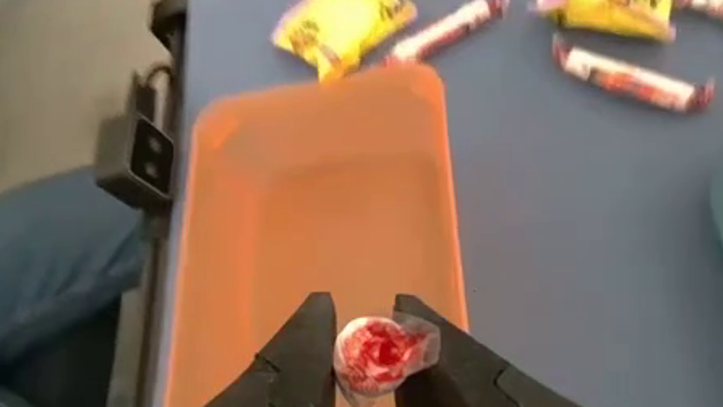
Give the depth of the orange bin at pixel (240, 221) relative to the camera.

11.6 inches

Any idea how far the orange bin at pixel (240, 221) is from the pink-white stick candy at pixel (373, 354)?

9.0 inches

I'm wondering how far point (569, 151) is from point (85, 257).

20.5 inches

Give an estimate of the distance between point (540, 0) and point (336, 149).

5.5 inches

How far does the camera sit from the pink-white stick candy at pixel (373, 354)?

3.0 inches

How far is point (420, 266) from where the picture was taken?

10.8 inches

